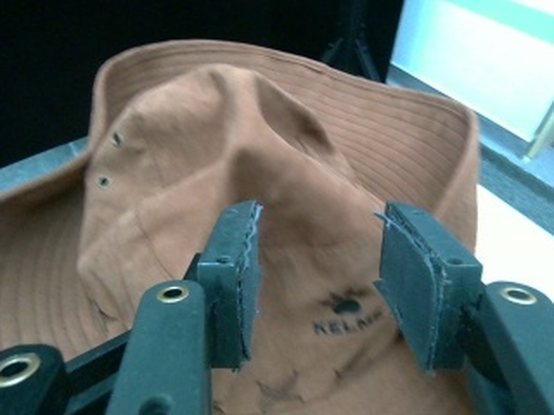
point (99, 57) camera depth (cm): 122.4
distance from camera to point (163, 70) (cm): 29.1
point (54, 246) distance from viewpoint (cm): 23.2
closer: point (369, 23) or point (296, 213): point (296, 213)
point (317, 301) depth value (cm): 16.8
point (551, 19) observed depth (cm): 112.3
